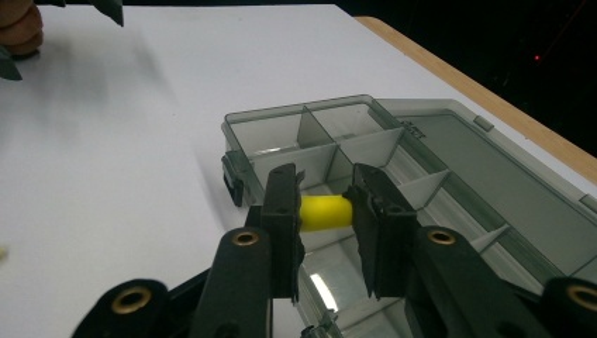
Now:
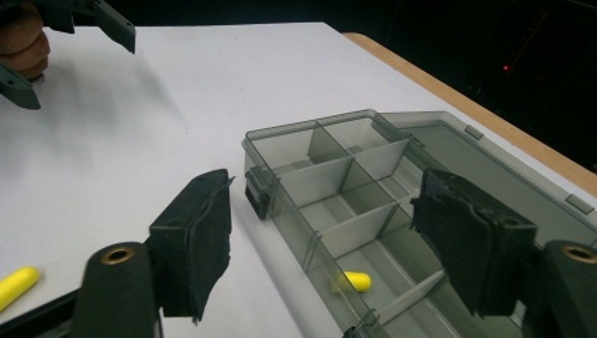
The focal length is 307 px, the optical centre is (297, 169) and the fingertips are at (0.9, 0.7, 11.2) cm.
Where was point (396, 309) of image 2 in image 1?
[363, 310]
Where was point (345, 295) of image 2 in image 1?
[307, 292]
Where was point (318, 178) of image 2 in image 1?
[300, 165]
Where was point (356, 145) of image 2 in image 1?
[352, 133]
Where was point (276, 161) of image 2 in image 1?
[263, 146]
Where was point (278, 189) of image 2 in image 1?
[250, 175]
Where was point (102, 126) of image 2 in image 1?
[92, 103]
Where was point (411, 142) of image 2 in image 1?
[407, 131]
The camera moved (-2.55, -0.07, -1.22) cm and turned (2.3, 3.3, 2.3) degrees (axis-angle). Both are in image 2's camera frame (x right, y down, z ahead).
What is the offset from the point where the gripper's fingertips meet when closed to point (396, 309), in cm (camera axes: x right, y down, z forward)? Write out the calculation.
Same point in image 1: (363, 310)
Lens distortion: small
Without the rotation = (363, 310) rotated by (-2.3, -3.3, -2.3) degrees = (352, 321)
Shift in x = 352 − 396 = -44 px
Pixels from centre = 352 − 297 = 55 px
Depth = (focal length × move right − pixels from centre × move ahead) ÷ shift = (307 × (-2.55) − 55 × (-1.22)) ÷ (-44) = (-782.85 − (-67.1)) ÷ (-44) = -715.75 ÷ (-44) = 16.3 cm
Right of the camera = (x − centre x) × depth ÷ focal length = (396 − 297) × 16.3 ÷ 307 = 5.3 cm
Down from the camera = (y − centre y) × depth ÷ focal length = (309 − 169) × 16.3 ÷ 307 = 7.4 cm
From the fingertips = (right, down, depth) − fingertips = (5.3, 7.4, 16.3) − (0.9, 0.7, 11.2) = (4.4, 6.7, 5.1) cm
If I closed now, would that point be between the fingertips? no
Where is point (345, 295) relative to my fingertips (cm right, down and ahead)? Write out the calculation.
Same point in image 1: (307, 292)
Lens distortion: small
Without the rotation = (307, 292) rotated by (-2.3, -3.3, -2.3) degrees = (295, 306)
Shift in x = 295 − 345 = -50 px
Pixels from centre = 295 − 297 = -2 px
Depth = (focal length × move right − pixels from centre × move ahead) ÷ shift = (307 × (-2.55) − (-2) × (-1.22)) ÷ (-50) = (-782.85 − 2.44) ÷ (-50) = -785.29 ÷ (-50) = 15.7 cm
Right of the camera = (x − centre x) × depth ÷ focal length = (345 − 297) × 15.7 ÷ 307 = 2.5 cm
Down from the camera = (y − centre y) × depth ÷ focal length = (295 − 169) × 15.7 ÷ 307 = 6.4 cm
From the fingertips = (right, down, depth) − fingertips = (2.5, 6.4, 15.7) − (0.9, 0.7, 11.2) = (1.6, 5.7, 4.5) cm
If I closed now, would that point be between the fingertips? no
